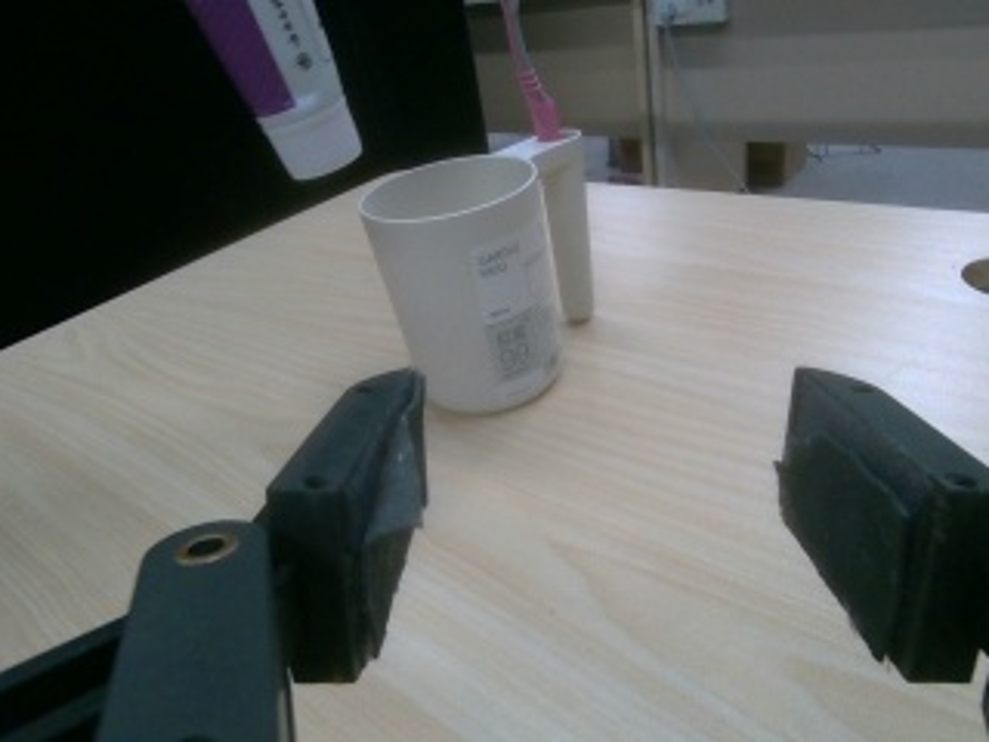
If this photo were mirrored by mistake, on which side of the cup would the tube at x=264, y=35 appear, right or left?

right

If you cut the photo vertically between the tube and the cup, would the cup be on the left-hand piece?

no

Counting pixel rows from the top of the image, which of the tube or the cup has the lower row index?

the tube

